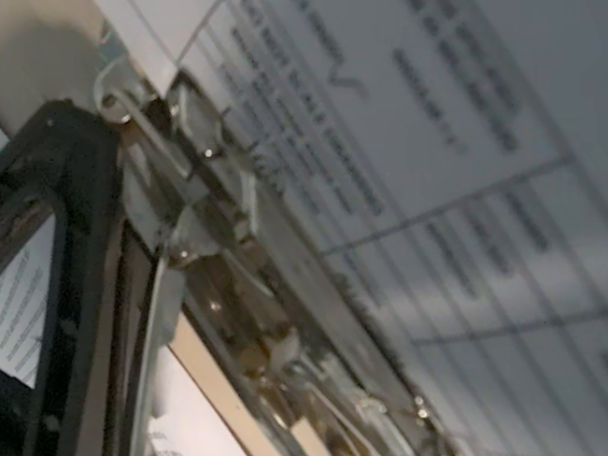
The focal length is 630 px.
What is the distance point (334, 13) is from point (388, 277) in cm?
3.1

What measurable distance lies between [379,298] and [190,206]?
0.101 ft

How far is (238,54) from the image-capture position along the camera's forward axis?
78 mm

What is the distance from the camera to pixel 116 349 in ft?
0.328

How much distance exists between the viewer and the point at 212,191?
3.73 inches

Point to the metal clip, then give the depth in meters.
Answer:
[272, 317], 0.106 meters

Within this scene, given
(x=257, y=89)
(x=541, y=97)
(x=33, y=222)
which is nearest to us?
(x=541, y=97)

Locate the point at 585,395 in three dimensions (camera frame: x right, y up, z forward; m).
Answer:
(0.026, -0.016, 0.072)

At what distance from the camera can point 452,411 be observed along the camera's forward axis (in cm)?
8.9

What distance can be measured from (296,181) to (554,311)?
31 mm

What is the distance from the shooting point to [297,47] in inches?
2.81

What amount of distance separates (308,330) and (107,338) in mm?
32

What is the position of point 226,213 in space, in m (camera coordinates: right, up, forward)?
(-0.012, 0.002, 0.096)

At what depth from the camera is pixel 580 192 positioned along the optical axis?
61 mm

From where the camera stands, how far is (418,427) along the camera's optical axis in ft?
0.315

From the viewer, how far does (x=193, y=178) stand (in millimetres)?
95

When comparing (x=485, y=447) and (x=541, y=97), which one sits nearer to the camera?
(x=541, y=97)

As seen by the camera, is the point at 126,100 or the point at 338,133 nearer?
the point at 338,133
